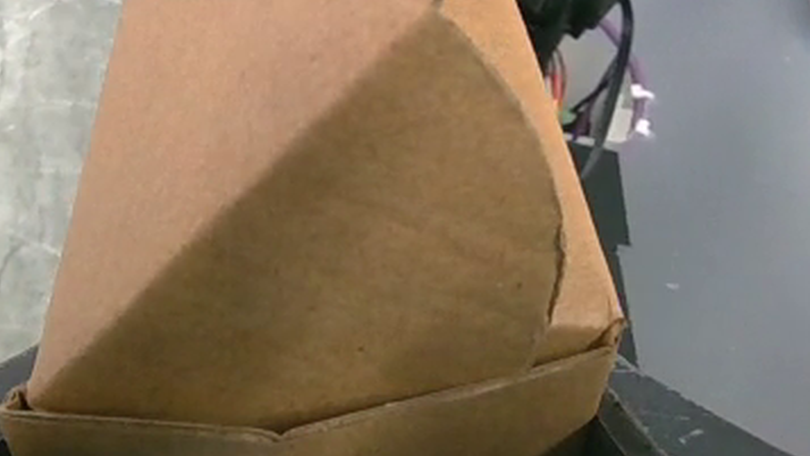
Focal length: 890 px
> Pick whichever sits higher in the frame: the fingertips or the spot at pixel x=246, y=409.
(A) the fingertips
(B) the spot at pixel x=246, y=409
A
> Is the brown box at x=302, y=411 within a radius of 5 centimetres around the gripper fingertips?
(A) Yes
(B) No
B
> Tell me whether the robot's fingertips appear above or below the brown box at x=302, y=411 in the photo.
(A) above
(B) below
A
